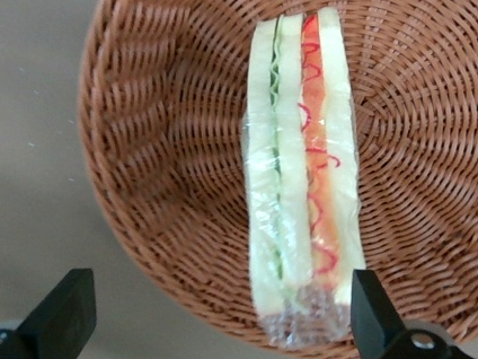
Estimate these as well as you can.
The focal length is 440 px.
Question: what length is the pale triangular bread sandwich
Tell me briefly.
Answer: I'd say 16.2 centimeters.

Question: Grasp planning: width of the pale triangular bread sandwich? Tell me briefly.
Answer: That'd be about 5.1 centimeters.

